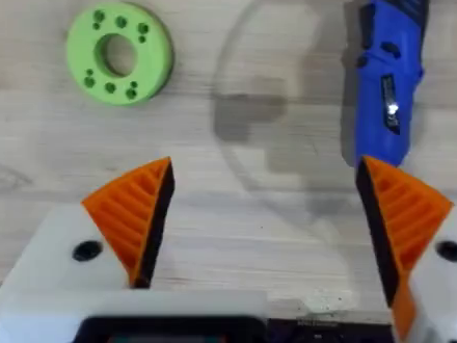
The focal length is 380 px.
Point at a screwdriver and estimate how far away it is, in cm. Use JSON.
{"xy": [388, 68], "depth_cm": 30.4}
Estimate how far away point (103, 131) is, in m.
0.37
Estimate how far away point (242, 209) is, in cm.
39.0
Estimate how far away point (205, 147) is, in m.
0.37
